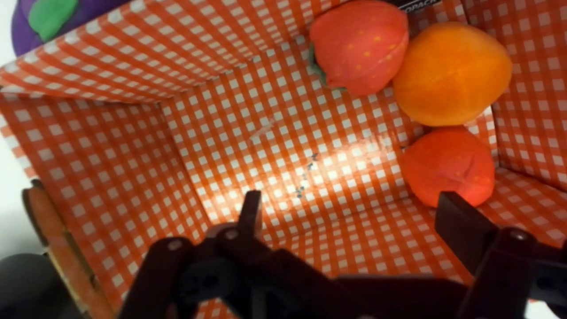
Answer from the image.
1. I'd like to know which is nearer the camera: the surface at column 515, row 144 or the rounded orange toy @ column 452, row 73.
rounded orange toy @ column 452, row 73
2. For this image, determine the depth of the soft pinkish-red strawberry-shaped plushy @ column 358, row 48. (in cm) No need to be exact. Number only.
17
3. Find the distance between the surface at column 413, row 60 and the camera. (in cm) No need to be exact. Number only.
18
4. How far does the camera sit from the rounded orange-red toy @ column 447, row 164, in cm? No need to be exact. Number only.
20
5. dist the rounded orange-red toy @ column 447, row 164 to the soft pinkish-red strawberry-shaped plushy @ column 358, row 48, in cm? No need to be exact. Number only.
9
